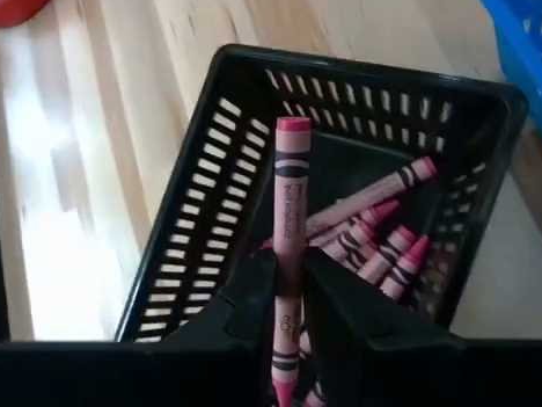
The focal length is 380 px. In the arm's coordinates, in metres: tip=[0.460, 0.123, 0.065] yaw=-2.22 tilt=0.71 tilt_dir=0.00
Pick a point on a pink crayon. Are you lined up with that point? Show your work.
Pink crayon: at (287, 222)
Spot straight below the gripper: (352, 270)
Gap right in the picture: about 0.007 m (measured parallel to the ground, though from here the point appears left of the landing spot)
Gap up in the picture: about 0.011 m
Picture right, in the arm's axes = (cos(yaw), sin(yaw)) = (cos(-2.22), sin(-2.22)) = (-0.605, -0.797)
Picture up, in the arm's axes = (-sin(yaw), cos(yaw)) = (0.797, -0.605)
Move = gap right * picture right + gap up * picture up = 0.007 * (-0.605, -0.797) + 0.011 * (0.797, -0.605) = (0.005, -0.012) m
New position = tip + move = (0.460, 0.123) + (0.005, -0.012) = (0.465, 0.111) m
Length of the move = sqrt(0.005^2 + (-0.012)^2) = 0.013 m
Lined up (within 0.02 m)? 0.013 < 0.02, so yes
